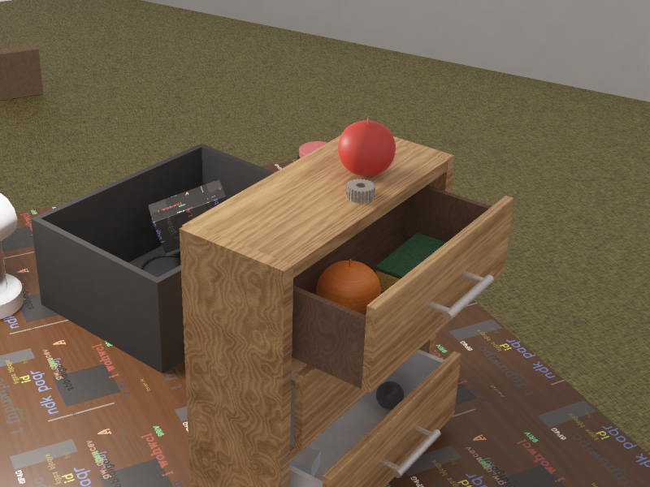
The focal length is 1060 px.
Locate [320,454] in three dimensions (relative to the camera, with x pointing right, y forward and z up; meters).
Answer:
(-0.006, 1.497, -0.299)

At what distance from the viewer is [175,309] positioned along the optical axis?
5.416ft

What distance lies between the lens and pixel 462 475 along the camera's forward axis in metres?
1.499

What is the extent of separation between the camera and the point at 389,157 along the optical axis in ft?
4.387

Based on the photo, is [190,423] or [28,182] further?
[28,182]

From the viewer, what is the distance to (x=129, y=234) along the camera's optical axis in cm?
193.7

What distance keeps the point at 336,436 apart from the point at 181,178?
678 millimetres

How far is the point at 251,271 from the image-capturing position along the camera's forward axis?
1.188 m

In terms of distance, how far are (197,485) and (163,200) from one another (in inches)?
25.70

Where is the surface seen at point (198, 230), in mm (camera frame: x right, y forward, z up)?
(-146, 1230, 16)

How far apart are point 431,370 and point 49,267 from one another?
2.189 feet

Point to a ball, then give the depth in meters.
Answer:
(389, 394), 1.563 meters

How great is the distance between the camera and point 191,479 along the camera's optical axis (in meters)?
1.424

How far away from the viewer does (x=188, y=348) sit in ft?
4.308

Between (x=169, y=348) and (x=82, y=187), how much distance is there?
2.493 m

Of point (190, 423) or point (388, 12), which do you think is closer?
point (190, 423)

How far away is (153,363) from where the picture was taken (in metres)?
1.684

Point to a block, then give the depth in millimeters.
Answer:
(307, 461), 1445 millimeters
